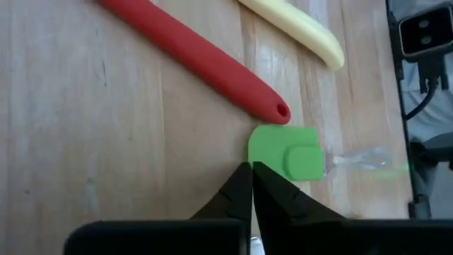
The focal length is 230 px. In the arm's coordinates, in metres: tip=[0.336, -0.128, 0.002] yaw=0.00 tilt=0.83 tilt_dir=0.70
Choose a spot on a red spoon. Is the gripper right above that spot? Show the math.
Red spoon: at (235, 82)
Spot straight below the gripper: (249, 169)
Error right in the image ~ -0.021 m
Error up in the image ~ 0.034 m
Image right, in the arm's axes = (cos(yaw), sin(yaw)) = (cos(0.00), sin(0.00)) = (1.000, 0.000)
Image up, in the arm's axes = (-sin(yaw), cos(yaw)) = (0.000, 1.000)
Move = error right * image right + error up * image up = -0.021 * (1.000, 0.000) + 0.034 * (0.000, 1.000) = (-0.021, 0.034) m
Goal = tip + move = (0.336, -0.128) + (-0.021, 0.034) = (0.315, -0.094) m
Length of the move = sqrt((-0.021)**2 + 0.034**2) = 0.040 m
Lined up (within 0.02 m)? 0.040 >= 0.02, so no
